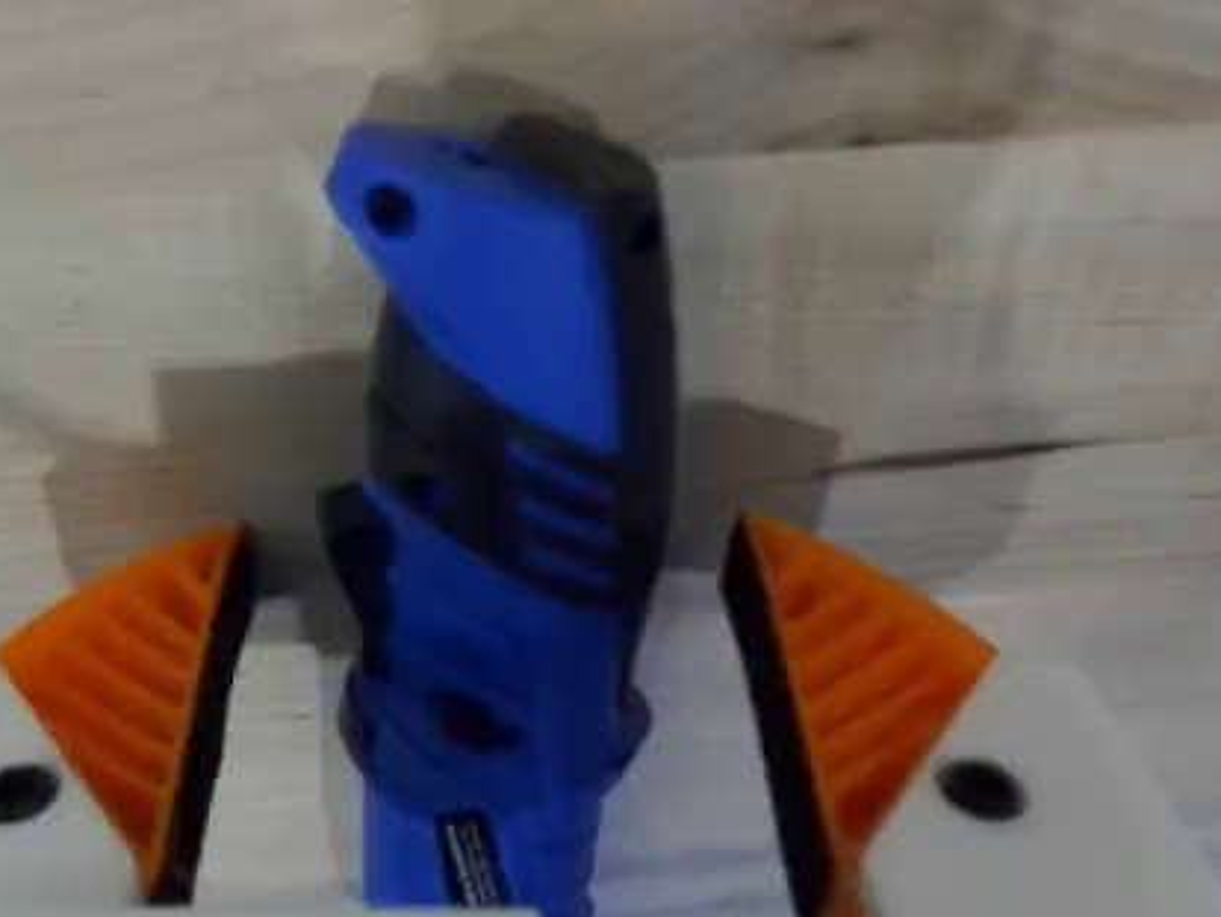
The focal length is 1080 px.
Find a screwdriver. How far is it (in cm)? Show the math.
Location: (499, 532)
Opposite edges: (324, 550), (664, 556)
Size in the image = √((664 − 324)² + (556 − 550)²) = 340 px
Actual size ≈ 5.3 cm
Depth = focal length × actual size ÷ size in the image = 1080 × 5.3 ÷ 340 = 16.8 cm
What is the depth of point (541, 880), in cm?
20.9
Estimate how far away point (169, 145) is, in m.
0.16
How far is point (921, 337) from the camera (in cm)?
18.4
